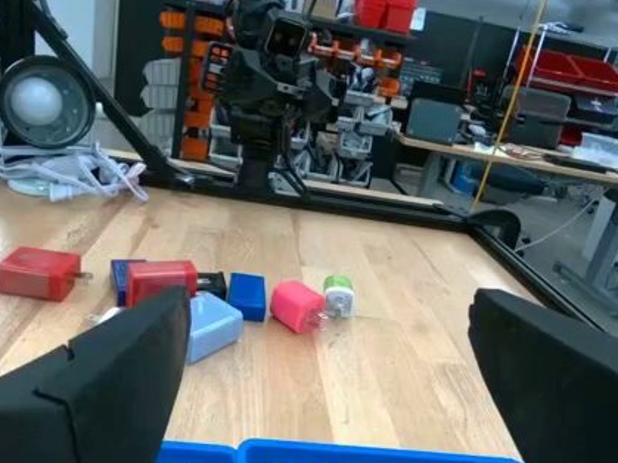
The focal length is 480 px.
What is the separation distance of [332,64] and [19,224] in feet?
6.54

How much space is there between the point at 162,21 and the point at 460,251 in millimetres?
2441

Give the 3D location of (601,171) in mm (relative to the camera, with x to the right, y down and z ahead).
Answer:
(1460, -302, 2451)

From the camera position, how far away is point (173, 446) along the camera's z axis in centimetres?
22.1

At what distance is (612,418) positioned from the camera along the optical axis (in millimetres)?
68

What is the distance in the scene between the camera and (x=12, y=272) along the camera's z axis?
388 millimetres

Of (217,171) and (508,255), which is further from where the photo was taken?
(217,171)

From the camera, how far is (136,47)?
398.8 centimetres

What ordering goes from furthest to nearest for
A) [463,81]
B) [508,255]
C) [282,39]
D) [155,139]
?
1. [463,81]
2. [155,139]
3. [508,255]
4. [282,39]

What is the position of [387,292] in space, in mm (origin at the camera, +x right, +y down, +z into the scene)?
(88, 69, 548)

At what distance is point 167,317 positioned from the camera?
0.290 ft

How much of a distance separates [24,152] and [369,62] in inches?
75.76

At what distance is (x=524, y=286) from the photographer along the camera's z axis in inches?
25.17

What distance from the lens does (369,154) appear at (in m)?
2.40

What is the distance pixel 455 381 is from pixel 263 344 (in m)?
0.17

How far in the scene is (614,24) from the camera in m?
4.27

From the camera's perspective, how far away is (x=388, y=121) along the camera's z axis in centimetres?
237.1

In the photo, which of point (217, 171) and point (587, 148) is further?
point (587, 148)

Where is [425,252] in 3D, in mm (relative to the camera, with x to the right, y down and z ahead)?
(164, 30, 687)

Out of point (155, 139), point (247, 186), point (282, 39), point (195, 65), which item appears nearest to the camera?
point (282, 39)

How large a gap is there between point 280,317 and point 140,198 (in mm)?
328

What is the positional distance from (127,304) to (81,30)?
4774 mm

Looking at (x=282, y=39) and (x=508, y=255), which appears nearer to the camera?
(x=282, y=39)
